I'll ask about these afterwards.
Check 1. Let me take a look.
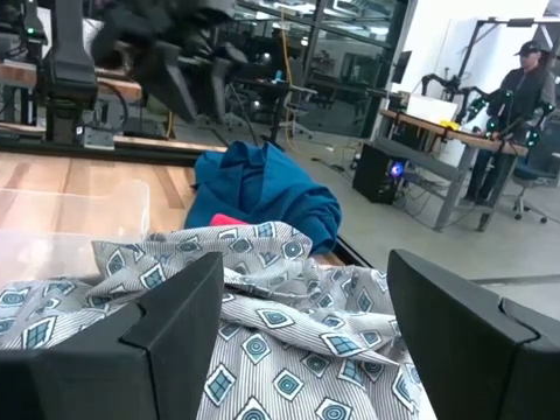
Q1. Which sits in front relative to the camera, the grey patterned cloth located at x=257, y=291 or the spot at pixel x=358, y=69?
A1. grey patterned cloth located at x=257, y=291

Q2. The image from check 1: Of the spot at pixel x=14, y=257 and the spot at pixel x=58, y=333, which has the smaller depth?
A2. spot at pixel x=58, y=333

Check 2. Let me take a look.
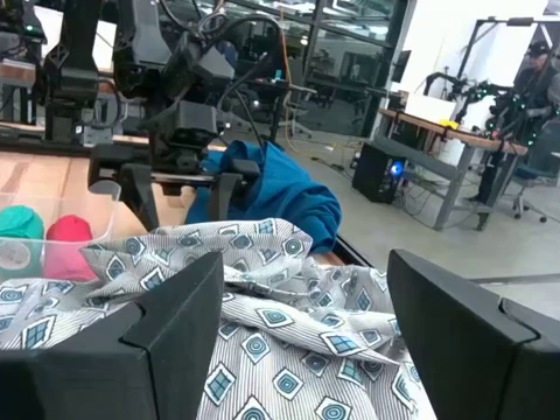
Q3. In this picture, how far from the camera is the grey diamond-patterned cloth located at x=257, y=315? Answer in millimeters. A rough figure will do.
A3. 279

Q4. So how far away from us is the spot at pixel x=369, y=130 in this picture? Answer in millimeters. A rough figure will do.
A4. 4458

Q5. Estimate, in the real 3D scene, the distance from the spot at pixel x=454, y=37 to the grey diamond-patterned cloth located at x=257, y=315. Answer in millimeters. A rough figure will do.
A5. 4647

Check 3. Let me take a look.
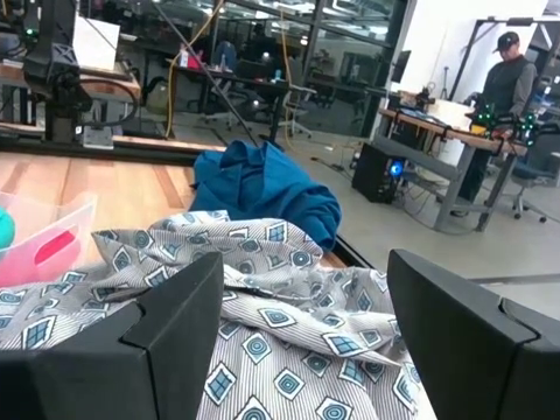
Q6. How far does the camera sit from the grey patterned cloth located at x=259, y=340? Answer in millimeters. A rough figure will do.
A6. 224

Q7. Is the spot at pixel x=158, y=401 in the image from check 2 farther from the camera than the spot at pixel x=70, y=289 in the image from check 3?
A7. no

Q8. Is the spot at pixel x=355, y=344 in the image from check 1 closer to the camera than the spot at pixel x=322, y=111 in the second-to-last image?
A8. yes

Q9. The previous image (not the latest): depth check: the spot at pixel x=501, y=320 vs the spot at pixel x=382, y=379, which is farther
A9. spot at pixel x=382, y=379

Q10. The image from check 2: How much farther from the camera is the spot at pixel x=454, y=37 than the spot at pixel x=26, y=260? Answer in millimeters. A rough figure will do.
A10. 3766

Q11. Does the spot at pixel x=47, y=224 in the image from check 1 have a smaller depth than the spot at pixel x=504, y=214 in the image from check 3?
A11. yes

